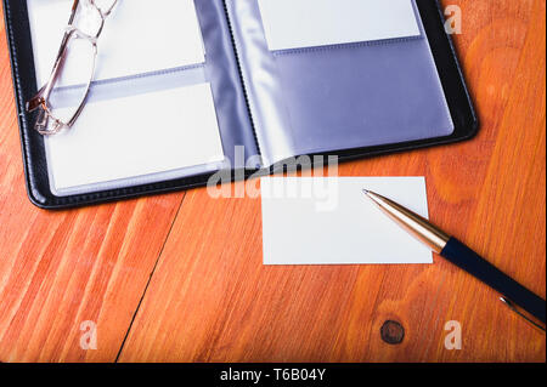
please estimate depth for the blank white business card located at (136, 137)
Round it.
0.38 metres.
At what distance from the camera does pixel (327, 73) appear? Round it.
0.39 metres.
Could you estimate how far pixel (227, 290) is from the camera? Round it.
0.38 metres.
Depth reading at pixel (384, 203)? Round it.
0.39 metres.
